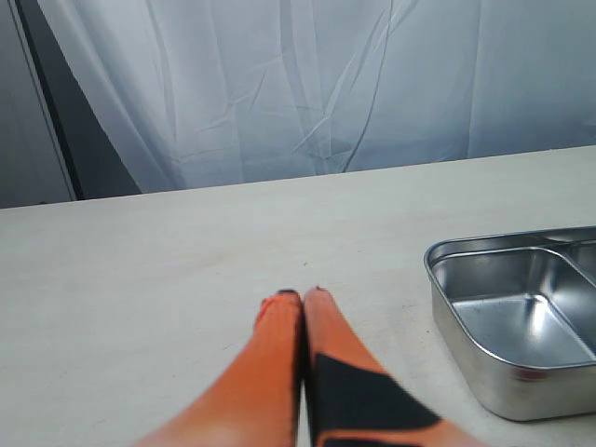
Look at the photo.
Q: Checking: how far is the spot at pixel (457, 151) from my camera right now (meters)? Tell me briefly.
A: The spot at pixel (457, 151) has a depth from the camera of 0.824 meters.
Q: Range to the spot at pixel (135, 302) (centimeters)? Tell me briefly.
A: The spot at pixel (135, 302) has a depth from the camera of 46.6 centimeters.
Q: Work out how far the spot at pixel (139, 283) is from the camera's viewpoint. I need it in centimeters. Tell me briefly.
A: From where the picture was taken, the spot at pixel (139, 283) is about 49.5 centimeters away.
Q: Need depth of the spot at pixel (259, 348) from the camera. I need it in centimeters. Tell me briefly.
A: The estimated depth of the spot at pixel (259, 348) from the camera is 8.6 centimeters.
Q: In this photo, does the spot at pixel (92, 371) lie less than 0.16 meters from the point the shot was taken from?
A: no
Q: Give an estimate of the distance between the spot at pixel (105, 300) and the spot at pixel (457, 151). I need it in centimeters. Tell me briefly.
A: From the spot at pixel (105, 300) to the spot at pixel (457, 151) it is 62.8 centimeters.
